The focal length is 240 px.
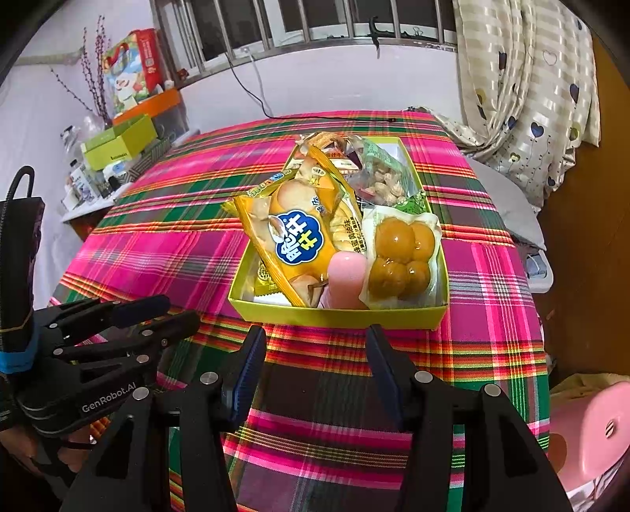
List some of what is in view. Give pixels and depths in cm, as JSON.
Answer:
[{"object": "blue cloud-shaped label", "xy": [295, 240], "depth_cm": 16.1}, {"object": "shallow yellow-green cardboard tray", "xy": [335, 315], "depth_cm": 15.3}]

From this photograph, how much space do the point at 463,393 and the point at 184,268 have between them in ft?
0.889

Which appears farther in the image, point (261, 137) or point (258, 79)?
point (258, 79)

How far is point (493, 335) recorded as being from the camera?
0.470ft

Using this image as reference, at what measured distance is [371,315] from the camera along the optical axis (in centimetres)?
14.6

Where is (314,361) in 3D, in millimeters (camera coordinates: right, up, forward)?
(0, -66, 161)

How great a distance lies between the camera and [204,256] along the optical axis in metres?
0.251

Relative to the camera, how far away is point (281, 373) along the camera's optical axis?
15.8 cm

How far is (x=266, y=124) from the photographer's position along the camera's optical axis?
55.1 cm

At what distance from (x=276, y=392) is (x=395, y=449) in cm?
8.8

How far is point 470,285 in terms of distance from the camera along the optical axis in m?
0.176

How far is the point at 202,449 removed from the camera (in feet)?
0.149

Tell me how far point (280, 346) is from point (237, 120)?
0.897 meters

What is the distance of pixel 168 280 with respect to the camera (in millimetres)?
237

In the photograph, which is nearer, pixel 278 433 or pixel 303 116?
pixel 278 433

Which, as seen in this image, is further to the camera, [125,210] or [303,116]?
[303,116]

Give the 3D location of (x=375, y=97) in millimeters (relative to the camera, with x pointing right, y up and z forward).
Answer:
(197, 544, 619)

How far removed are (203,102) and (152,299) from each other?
36.12 inches
